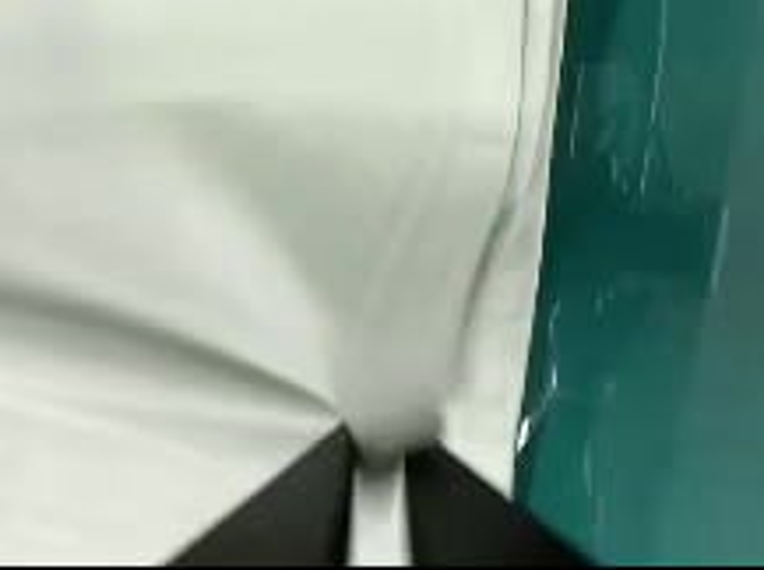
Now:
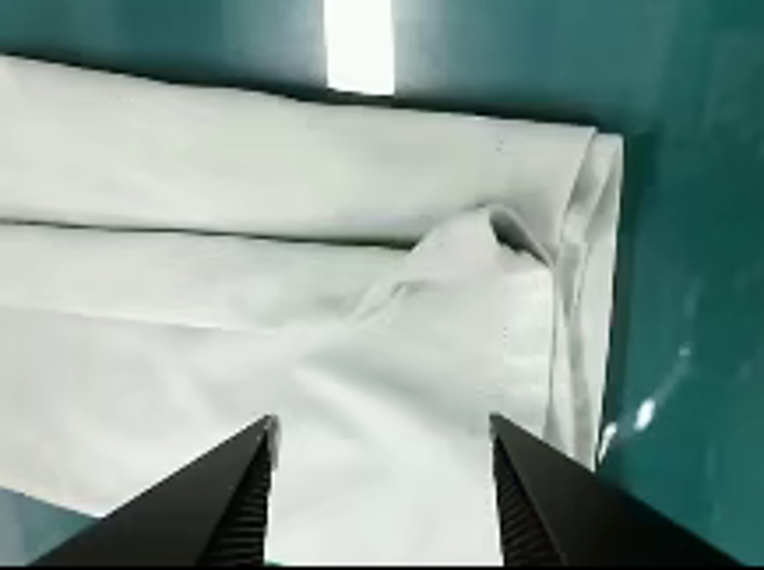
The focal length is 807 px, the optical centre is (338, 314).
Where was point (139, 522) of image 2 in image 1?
on the gripper
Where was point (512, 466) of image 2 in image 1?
on the gripper
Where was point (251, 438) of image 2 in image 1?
on the gripper
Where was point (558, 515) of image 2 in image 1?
on the gripper
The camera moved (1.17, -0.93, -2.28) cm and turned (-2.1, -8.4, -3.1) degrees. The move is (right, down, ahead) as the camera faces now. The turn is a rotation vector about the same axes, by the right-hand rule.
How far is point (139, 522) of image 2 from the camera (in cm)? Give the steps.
In image 1: it moves with the camera, so can't triangulate
Estimated depth ≈ 11.7 cm
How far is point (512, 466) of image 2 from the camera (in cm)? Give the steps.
In image 1: it moves with the camera, so can't triangulate
Estimated depth ≈ 14.2 cm
